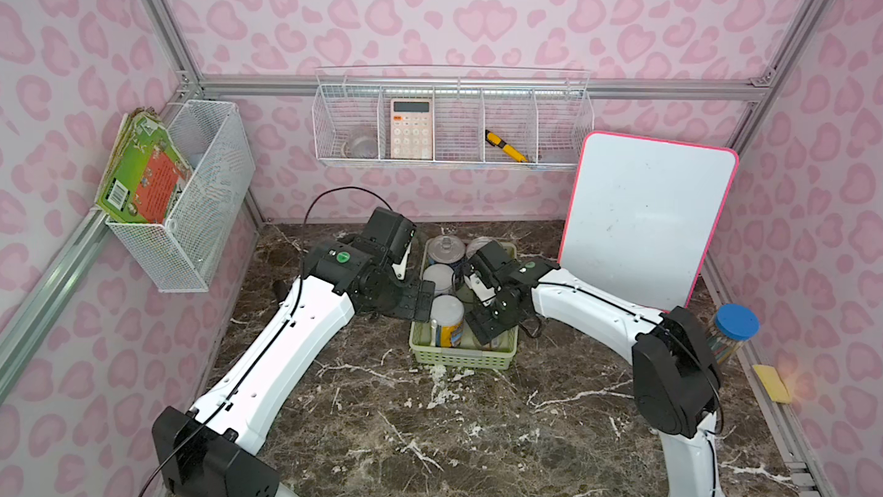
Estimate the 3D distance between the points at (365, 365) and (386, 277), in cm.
44.9
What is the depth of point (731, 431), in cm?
87.1
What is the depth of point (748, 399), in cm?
91.1
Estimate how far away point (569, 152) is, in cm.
102.1
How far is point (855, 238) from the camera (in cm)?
80.5
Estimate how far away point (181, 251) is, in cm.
73.7
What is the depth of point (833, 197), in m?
0.848
